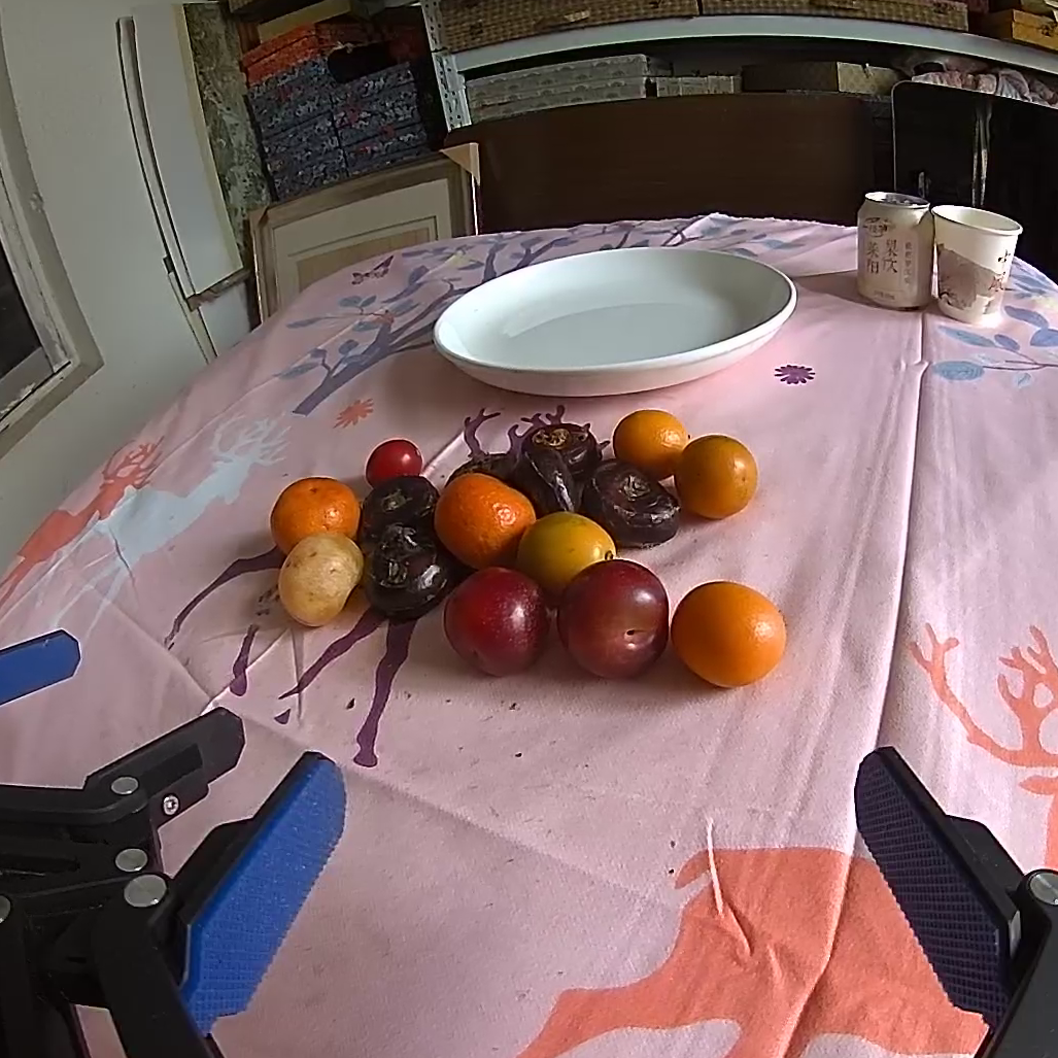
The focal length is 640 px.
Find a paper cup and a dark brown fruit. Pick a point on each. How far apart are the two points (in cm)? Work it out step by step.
Paper cup: at (974, 240), depth ≈ 35.5 cm
Dark brown fruit: at (625, 501), depth ≈ 27.0 cm
Gap in the image plane ≈ 33.4 cm
Depth gap = 35.5 - 27.0 = 8.5 cm
Straight-line distance = sqrt(gap in the image plane^2 + depth gap^2) = sqrt(33.4^2 + 8.5^2) = 34.5 cm
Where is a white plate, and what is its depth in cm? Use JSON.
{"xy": [630, 319], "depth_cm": 45.6}
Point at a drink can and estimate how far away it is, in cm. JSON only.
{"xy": [894, 226], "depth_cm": 39.3}
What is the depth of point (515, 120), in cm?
107.4
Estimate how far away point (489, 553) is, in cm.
25.6
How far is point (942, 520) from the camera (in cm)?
26.1
